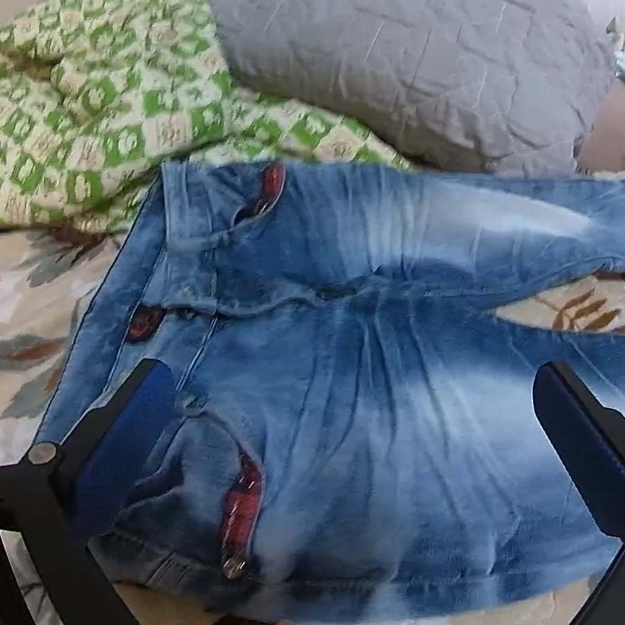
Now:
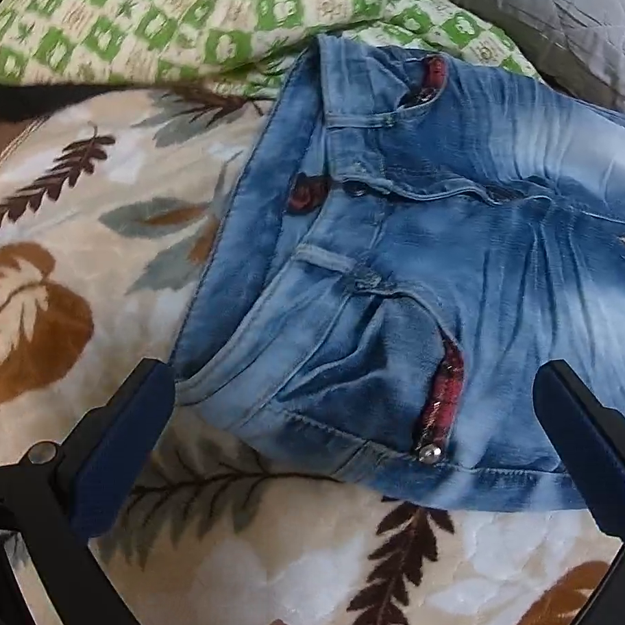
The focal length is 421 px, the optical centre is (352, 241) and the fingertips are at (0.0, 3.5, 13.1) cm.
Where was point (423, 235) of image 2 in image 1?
[244, 350]
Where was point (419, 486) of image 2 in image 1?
[230, 599]
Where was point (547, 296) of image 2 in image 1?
[385, 392]
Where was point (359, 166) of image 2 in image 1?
[187, 291]
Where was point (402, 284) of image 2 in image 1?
[211, 402]
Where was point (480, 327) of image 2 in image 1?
[295, 438]
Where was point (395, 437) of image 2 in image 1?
[198, 551]
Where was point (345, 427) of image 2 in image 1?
[152, 540]
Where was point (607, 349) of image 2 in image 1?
[466, 435]
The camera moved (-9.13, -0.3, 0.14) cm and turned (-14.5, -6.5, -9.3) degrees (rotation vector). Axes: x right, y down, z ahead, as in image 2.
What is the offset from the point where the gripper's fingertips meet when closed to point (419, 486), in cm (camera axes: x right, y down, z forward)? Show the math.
In image 1: (230, 599)
Lens distortion: too large to triangulate
Estimated depth ~ 17.5 cm
Right of the camera ~ 3.2 cm
Down from the camera ~ 11.7 cm
Offset = (right, down, depth) - fingertips = (3.2, 11.7, 17.5) - (0.0, 3.5, 13.1) = (3.2, 8.2, 4.4) cm
Would closing now pinch that exact spot? no
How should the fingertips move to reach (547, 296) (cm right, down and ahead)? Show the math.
In image 1: (385, 392)
Lens distortion: too large to triangulate
Estimated depth ~ 25.1 cm
Right of the camera ~ 12.6 cm
Down from the camera ~ 3.5 cm
Offset = (right, down, depth) - fingertips = (12.6, 3.5, 25.1) - (0.0, 3.5, 13.1) = (12.6, 0.0, 12.0) cm
Would closing now pinch that exact spot? no
